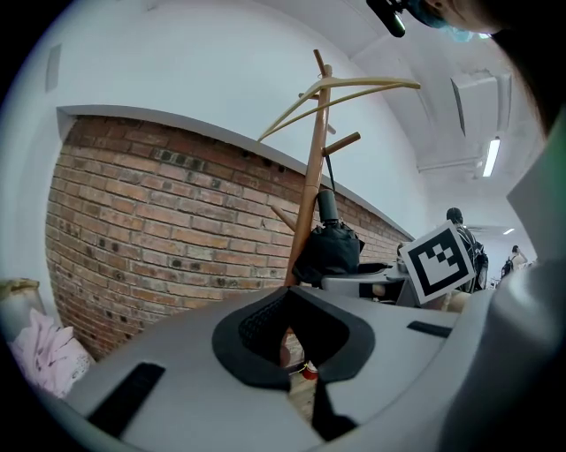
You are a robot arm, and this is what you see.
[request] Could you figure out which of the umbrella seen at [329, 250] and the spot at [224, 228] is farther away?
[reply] the spot at [224, 228]
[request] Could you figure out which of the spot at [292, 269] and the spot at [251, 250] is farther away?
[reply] the spot at [251, 250]
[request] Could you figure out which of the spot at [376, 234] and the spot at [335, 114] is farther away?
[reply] the spot at [376, 234]
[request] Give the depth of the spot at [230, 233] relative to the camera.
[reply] roughly 0.54 meters
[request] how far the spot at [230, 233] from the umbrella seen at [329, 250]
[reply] roughly 0.46 meters
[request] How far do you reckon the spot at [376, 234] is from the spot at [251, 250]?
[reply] roughly 1.18 meters
